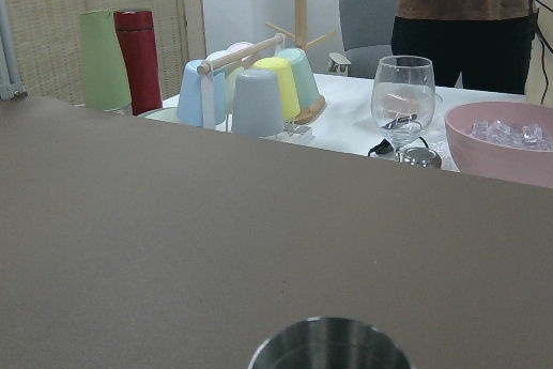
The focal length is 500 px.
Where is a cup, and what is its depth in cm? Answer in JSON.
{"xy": [256, 118], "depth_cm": 68.0}
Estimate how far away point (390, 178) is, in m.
0.509
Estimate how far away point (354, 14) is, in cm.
215.9
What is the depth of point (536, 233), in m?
0.409
